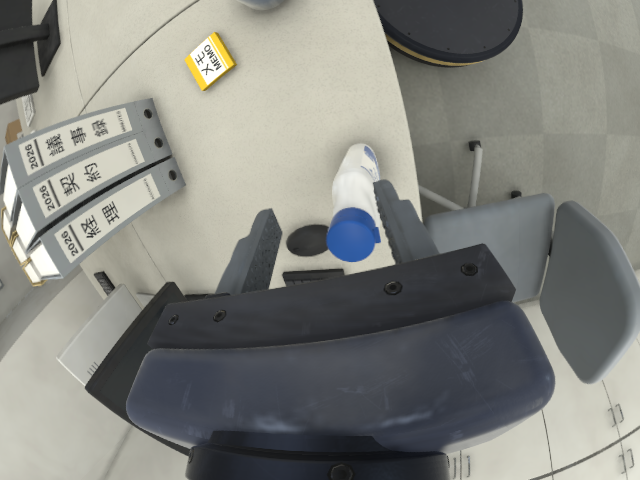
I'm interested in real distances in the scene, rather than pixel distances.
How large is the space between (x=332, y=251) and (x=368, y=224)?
37 mm

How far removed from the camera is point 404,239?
0.093 meters

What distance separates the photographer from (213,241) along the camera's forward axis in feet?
1.719

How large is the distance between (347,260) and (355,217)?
3.8 centimetres

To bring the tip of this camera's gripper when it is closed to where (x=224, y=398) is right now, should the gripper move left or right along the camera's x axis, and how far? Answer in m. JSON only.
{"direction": "left", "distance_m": 0.024}

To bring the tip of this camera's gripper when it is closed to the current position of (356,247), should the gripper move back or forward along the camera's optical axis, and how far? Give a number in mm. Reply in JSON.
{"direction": "forward", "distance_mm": 45}

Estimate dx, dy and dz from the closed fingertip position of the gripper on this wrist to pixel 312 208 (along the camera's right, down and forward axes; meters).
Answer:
(-0.016, -0.035, 0.278)

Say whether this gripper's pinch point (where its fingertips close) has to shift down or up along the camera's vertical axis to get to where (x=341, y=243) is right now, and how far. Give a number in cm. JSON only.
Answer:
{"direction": "down", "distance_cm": 2.2}

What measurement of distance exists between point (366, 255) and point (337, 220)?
0.037 m

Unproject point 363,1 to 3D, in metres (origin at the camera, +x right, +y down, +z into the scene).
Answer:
(0.060, -0.331, 0.237)

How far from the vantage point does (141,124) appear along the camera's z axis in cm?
34.9

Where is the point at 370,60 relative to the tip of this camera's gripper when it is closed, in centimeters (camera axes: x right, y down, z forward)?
(6.7, -23.0, 13.2)

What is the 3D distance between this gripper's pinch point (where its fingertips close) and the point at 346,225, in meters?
0.041

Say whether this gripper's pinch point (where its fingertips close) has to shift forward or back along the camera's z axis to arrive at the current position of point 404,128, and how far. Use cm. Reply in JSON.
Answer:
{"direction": "forward", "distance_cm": 17.5}

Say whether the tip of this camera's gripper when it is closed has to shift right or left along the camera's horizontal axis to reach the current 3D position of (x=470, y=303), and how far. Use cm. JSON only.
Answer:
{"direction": "right", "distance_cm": 3.1}

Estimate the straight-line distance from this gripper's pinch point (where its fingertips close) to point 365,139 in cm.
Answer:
24.5

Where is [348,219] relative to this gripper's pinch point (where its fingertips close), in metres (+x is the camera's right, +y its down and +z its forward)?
(0.019, 0.004, 0.036)

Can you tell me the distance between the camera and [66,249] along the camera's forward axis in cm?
21.6

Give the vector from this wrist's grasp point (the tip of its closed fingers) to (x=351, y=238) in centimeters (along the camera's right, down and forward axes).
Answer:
(2.1, 1.8, 4.1)

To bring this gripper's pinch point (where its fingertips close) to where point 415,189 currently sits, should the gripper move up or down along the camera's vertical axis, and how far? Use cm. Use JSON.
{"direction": "up", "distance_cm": 6.0}
